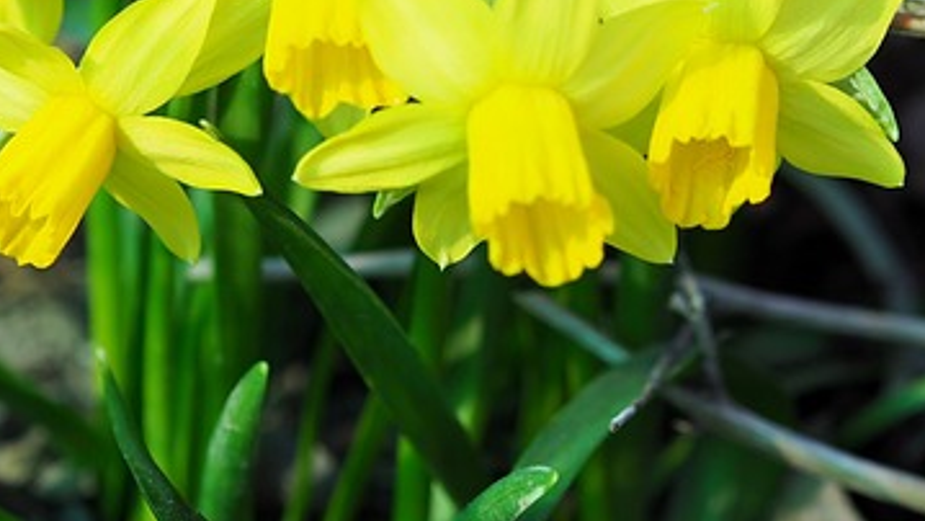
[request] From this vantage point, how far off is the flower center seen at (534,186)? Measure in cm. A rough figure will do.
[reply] 39 cm.
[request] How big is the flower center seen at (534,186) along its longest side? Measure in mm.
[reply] 28 mm.
